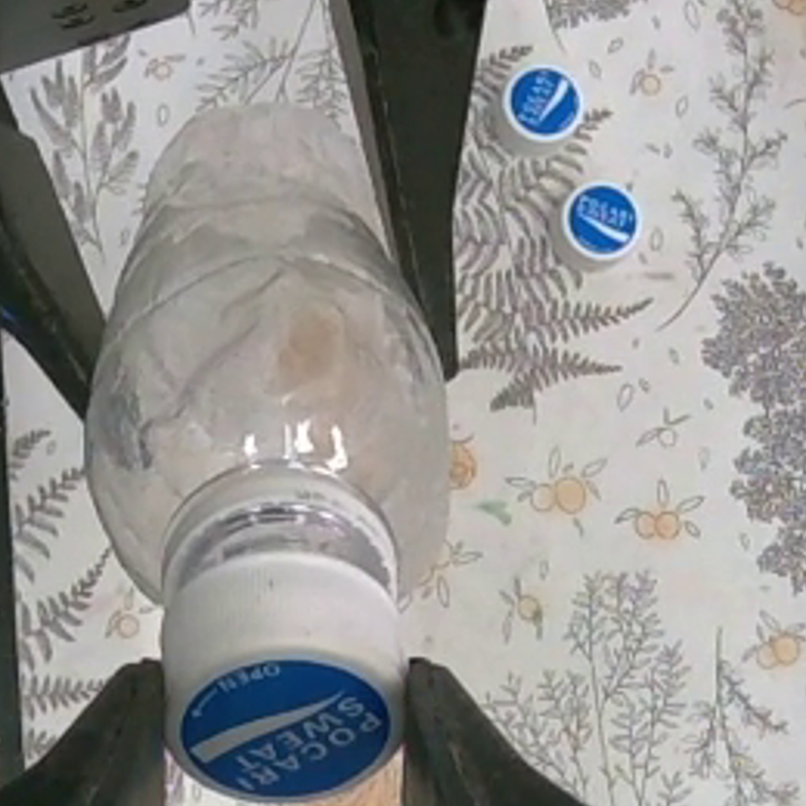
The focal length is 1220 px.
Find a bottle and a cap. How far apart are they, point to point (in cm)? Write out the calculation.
Bottle: at (271, 447), depth ≈ 16.8 cm
Cap: at (283, 643), depth ≈ 13.5 cm
Difference across the image ≈ 2.4 cm
Depth difference = 16.8 − 13.5 = 3.3 cm
Total distance = √(difference across the image² + depth difference²) = √(2.4² + 3.3²) = 4.1 cm
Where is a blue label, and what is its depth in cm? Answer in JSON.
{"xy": [277, 733], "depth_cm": 14.1}
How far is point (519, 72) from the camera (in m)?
0.43
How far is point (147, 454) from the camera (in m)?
0.18
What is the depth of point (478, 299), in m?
0.44
